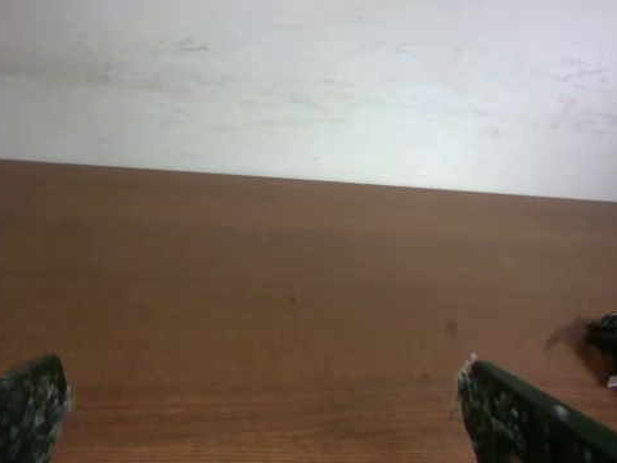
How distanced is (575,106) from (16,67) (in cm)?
77.5

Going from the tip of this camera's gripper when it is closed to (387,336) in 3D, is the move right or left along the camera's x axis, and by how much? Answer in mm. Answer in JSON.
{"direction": "right", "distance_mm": 75}

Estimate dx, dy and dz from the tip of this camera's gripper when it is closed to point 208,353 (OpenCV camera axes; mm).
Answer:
(-67, 58, 216)

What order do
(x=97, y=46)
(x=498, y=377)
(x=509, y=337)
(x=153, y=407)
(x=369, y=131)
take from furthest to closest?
(x=369, y=131) → (x=97, y=46) → (x=509, y=337) → (x=153, y=407) → (x=498, y=377)

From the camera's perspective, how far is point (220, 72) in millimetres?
540

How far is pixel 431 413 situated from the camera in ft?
0.98

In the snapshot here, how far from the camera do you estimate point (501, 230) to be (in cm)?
57.8

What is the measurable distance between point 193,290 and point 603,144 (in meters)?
0.67

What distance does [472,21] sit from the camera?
1.837 ft

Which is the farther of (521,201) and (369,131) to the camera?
(521,201)

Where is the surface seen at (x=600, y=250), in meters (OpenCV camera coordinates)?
(0.376, 0.024, 0.569)

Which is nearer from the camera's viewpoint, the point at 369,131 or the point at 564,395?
the point at 564,395

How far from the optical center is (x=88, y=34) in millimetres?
492

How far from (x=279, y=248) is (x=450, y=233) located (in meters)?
0.23

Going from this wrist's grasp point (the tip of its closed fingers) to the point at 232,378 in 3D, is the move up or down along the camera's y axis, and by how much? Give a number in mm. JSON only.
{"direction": "down", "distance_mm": 71}

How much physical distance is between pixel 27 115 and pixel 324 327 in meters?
0.49

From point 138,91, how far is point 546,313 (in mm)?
541

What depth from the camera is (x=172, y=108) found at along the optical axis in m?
0.55

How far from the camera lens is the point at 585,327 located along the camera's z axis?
0.42 meters

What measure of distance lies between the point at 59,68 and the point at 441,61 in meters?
0.50

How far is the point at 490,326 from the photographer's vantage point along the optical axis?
39.5 centimetres

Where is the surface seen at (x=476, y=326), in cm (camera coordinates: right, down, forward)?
(15.1, 8.6, 39.2)

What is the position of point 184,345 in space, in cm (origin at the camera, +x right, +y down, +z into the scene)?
(-9.6, 8.7, 31.3)

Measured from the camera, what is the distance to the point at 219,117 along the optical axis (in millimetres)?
569

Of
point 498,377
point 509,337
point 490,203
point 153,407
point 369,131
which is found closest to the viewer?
point 498,377

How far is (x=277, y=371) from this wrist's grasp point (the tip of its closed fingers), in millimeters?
224

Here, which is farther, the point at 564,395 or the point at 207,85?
the point at 207,85
